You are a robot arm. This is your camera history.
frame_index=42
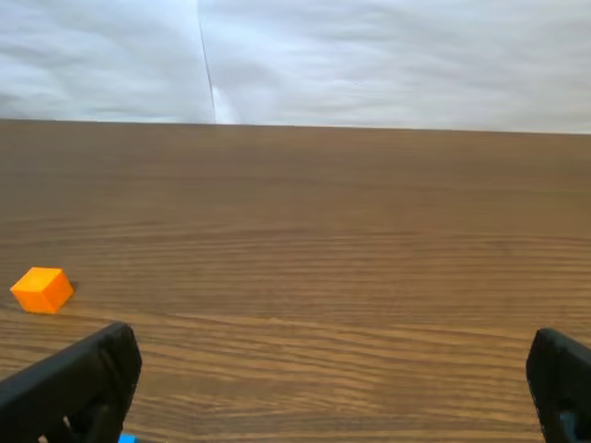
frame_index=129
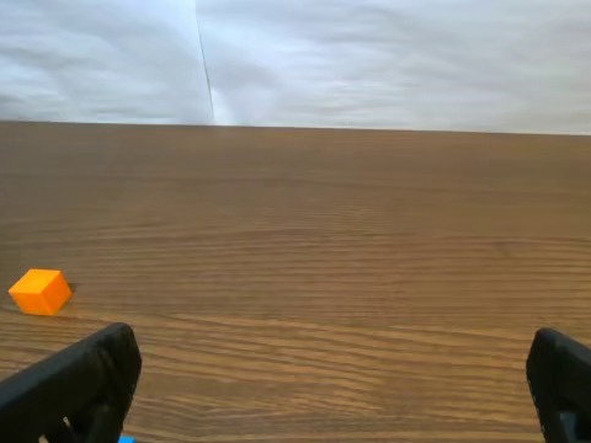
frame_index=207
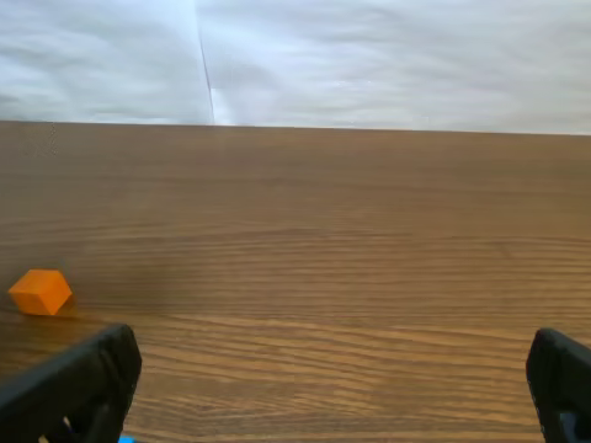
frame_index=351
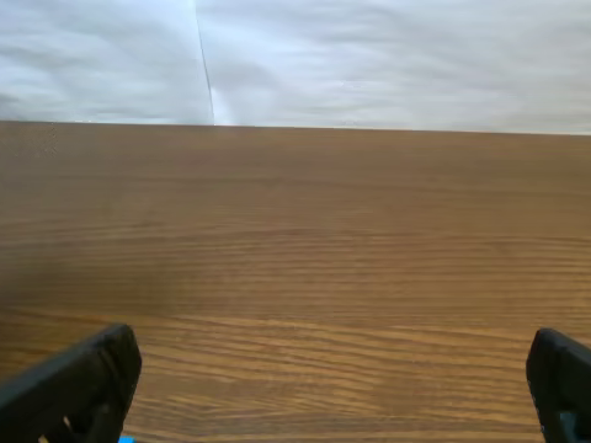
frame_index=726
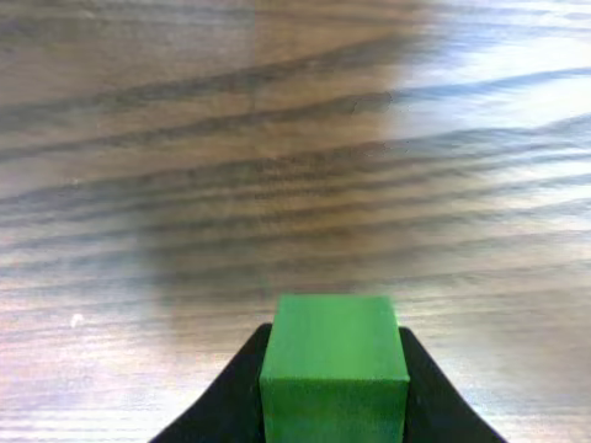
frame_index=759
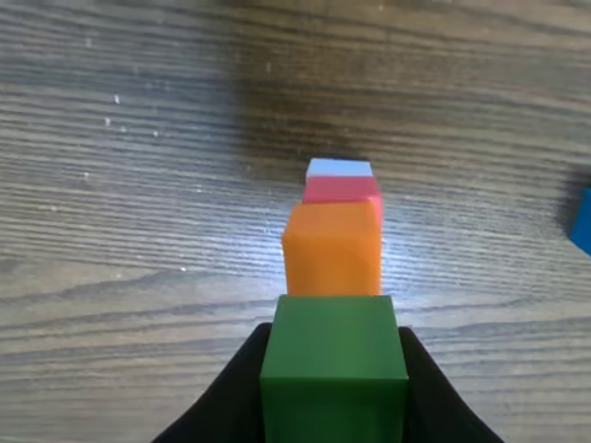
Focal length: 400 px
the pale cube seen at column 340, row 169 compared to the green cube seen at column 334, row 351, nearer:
green cube
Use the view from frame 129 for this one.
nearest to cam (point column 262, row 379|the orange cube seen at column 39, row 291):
point column 262, row 379
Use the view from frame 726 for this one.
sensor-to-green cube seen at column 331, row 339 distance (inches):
3
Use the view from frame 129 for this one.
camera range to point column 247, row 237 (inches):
16
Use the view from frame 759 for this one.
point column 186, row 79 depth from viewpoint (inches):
7
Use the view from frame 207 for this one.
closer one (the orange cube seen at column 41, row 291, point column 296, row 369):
point column 296, row 369
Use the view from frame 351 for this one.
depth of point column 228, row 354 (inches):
12
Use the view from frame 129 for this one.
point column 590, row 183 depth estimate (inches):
18
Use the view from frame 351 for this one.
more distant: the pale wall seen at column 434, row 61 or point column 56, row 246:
pale wall seen at column 434, row 61
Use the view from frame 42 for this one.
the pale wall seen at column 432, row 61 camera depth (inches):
21
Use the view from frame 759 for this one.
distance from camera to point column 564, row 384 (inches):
8
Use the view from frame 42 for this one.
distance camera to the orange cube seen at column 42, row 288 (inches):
13
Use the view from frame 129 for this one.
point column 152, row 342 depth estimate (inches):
12
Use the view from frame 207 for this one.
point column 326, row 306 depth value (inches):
13
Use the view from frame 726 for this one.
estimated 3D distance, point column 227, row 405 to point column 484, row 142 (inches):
3
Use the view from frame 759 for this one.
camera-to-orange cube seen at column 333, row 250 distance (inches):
4
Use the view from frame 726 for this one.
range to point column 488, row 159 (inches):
4
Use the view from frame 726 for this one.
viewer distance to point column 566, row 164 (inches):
4
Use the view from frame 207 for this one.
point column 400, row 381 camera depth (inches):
11
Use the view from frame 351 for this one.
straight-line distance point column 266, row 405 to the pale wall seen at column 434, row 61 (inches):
19
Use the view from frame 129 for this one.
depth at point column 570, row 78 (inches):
21
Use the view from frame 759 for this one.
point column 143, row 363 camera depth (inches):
9
